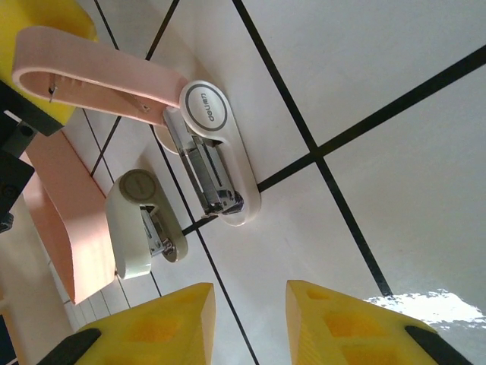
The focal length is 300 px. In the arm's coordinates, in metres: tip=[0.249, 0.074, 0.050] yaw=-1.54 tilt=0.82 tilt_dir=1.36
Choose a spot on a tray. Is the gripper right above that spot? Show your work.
Tray: at (61, 201)
Spot straight below the gripper: (322, 250)
Offset right in the image ≈ -0.236 m
Offset up in the image ≈ -0.026 m (as if seen from straight overhead; perspective puts the point's pixel above the landing spot)
Image right, in the arm's axes = (cos(yaw), sin(yaw)) = (cos(-1.54), sin(-1.54)) = (0.031, -1.000)
Image up, in the arm's axes = (-sin(yaw), cos(yaw)) = (1.000, 0.031)
Move = offset right * image right + offset up * image up = -0.236 * (0.031, -1.000) + (-0.026) * (1.000, 0.031) = (-0.033, 0.235) m
Target = tip + move = (0.249, 0.074) + (-0.033, 0.235) = (0.216, 0.309) m
Length of the move = sqrt((-0.033)^2 + 0.235^2) = 0.237 m
Lined up (within 0.02 m)? 0.237 >= 0.02, so no
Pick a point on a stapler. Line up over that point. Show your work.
Stapler: at (214, 163)
Spot straight below the gripper: (322, 250)
Offset right in the image ≈ -0.045 m
Offset up in the image ≈ 0.031 m
Image right, in the arm's axes = (cos(yaw), sin(yaw)) = (cos(-1.54), sin(-1.54)) = (0.031, -1.000)
Image up, in the arm's axes = (-sin(yaw), cos(yaw)) = (1.000, 0.031)
Move = offset right * image right + offset up * image up = -0.045 * (0.031, -1.000) + 0.031 * (1.000, 0.031) = (0.030, 0.046) m
Target = tip + move = (0.249, 0.074) + (0.030, 0.046) = (0.279, 0.120) m
Length of the move = sqrt(0.030^2 + 0.046^2) = 0.055 m
Lined up already (within 0.02 m)? 0.055 >= 0.02, so no
